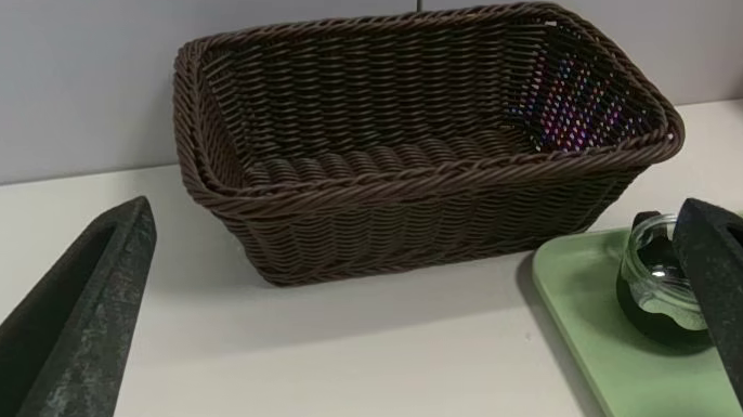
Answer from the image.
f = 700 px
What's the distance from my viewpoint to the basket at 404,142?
It's roughly 56.0 centimetres from the lens.
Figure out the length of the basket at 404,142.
Somewhere around 29.3 centimetres.
